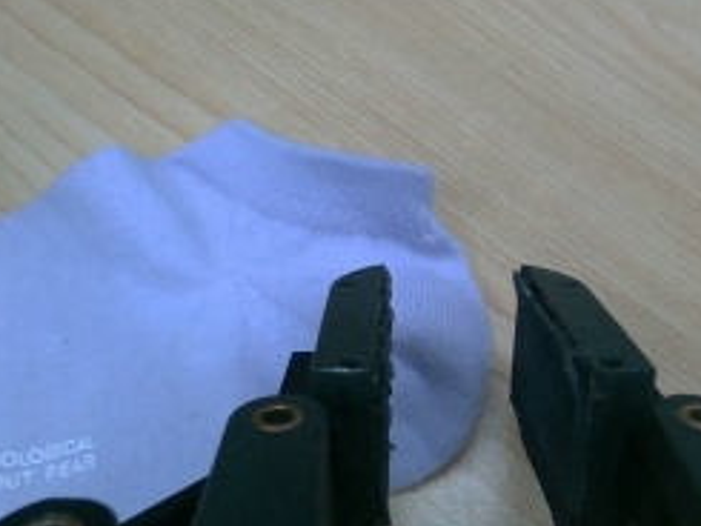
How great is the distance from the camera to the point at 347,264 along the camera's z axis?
122mm

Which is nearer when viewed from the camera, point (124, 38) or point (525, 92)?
point (525, 92)

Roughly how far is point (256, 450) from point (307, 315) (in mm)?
52

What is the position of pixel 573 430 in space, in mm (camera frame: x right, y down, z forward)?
(26, 20, 71)

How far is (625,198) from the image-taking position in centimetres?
13.7

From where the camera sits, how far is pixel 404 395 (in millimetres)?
99

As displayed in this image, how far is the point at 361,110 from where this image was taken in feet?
0.525

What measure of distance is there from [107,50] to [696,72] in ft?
0.528

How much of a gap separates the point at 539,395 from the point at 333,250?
5.5 centimetres

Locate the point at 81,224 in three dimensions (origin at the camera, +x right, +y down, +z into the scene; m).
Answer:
(-0.056, -0.008, 0.134)

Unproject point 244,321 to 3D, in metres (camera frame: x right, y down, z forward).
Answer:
(-0.019, 0.011, 0.115)

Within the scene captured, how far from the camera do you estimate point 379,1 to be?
0.597ft

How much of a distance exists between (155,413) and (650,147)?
12.3cm

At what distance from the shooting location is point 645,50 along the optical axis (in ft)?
0.527

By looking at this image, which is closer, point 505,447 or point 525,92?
point 505,447

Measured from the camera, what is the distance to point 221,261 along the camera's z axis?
127mm

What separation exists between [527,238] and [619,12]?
8.2cm

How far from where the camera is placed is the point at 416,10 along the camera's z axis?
0.178 m

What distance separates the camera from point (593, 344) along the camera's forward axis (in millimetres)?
72

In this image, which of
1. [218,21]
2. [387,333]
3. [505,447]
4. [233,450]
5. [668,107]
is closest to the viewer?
[233,450]

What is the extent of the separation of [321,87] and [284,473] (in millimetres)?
124

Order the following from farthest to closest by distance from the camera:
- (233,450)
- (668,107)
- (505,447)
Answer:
1. (668,107)
2. (505,447)
3. (233,450)
